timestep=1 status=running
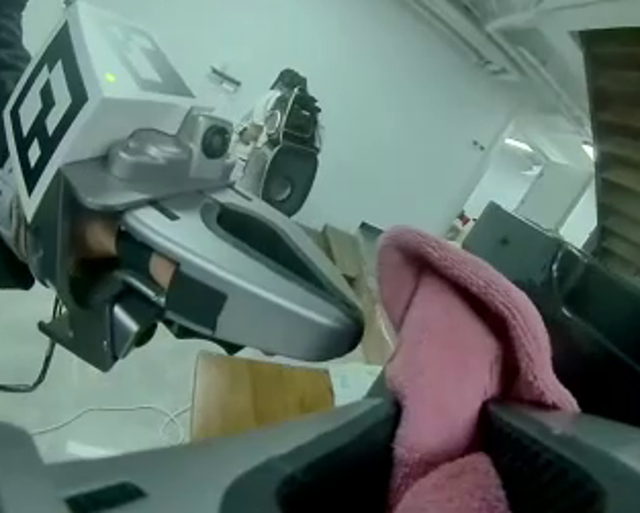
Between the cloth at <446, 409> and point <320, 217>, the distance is 10.8 feet.
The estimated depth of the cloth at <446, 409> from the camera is 0.3 feet.
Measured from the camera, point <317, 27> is 8.1 feet away.
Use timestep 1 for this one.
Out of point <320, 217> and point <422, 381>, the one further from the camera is point <320, 217>.
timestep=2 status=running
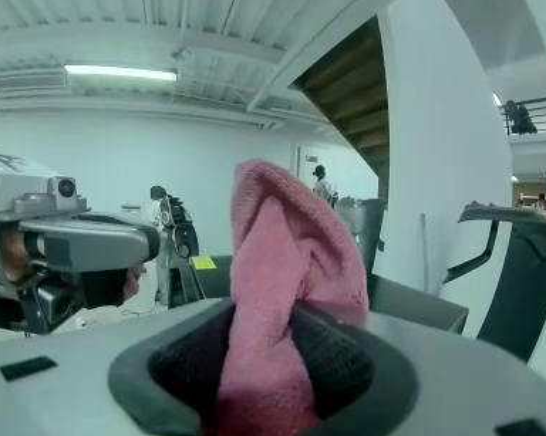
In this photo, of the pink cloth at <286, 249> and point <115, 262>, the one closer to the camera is the pink cloth at <286, 249>.
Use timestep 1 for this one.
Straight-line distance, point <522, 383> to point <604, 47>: 8.6 feet.
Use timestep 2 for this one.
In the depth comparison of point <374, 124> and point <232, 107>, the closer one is point <374, 124>.
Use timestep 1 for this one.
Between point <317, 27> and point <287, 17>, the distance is 0.9 feet.
